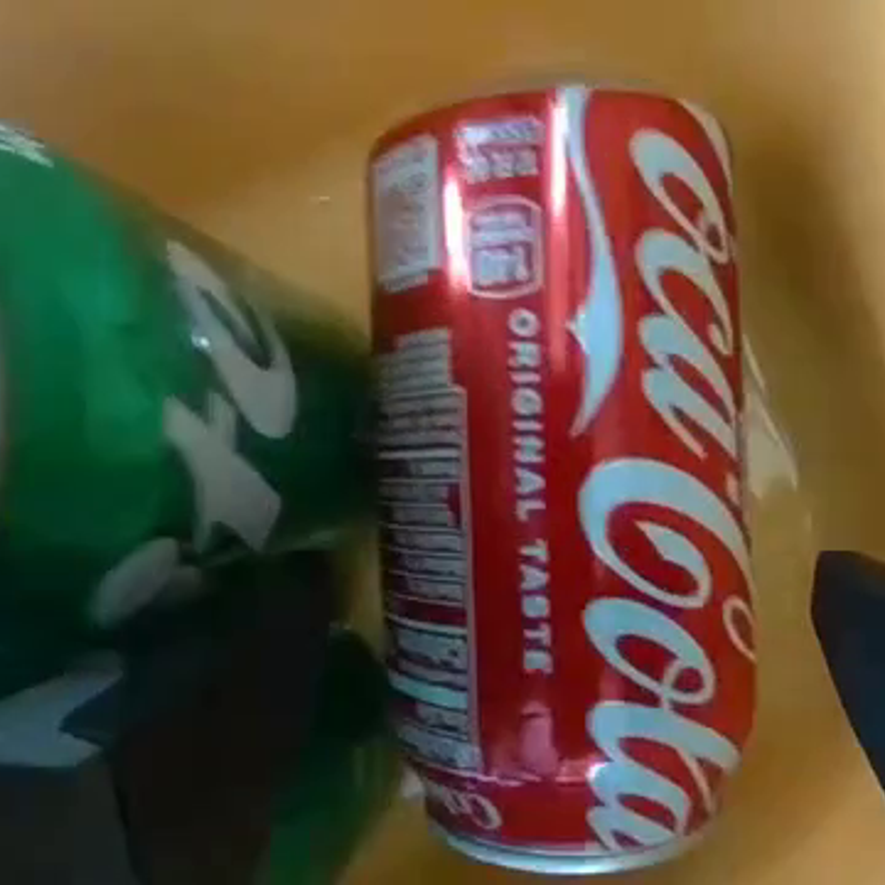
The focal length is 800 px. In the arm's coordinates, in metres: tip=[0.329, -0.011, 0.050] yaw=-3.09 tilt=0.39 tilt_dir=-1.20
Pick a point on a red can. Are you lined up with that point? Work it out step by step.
Red can: pixel (569, 468)
Where the gripper would land: (585, 588)
Error right in the image ≈ -0.001 m
Error up in the image ≈ 0.017 m
Image right, in the arm's axes = (cos(yaw), sin(yaw)) = (cos(-3.09), sin(-3.09)) = (-0.999, -0.052)
Image up, in the arm's axes = (-sin(yaw), cos(yaw)) = (0.052, -0.999)
Move = error right · image right + error up · image up = -0.001 · (-0.999, -0.052) + 0.017 · (0.052, -0.999) = (0.002, -0.017) m
Goal = tip + move = (0.329, -0.011) + (0.002, -0.017) = (0.331, -0.028) m
Distance to move = √(0.002² + (-0.017)²) = 0.017 m
Lined up (within 0.02 m)? 0.017 < 0.02, so yes
